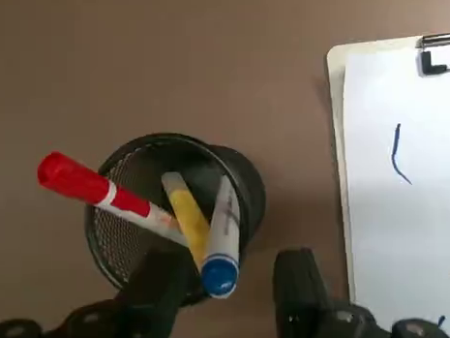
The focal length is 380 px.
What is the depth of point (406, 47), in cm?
26.6
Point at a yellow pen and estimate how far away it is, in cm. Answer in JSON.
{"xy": [193, 224], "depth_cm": 21.6}
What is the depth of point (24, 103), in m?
0.31
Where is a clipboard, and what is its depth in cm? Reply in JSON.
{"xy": [425, 43], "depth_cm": 26.1}
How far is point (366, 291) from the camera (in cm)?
26.7
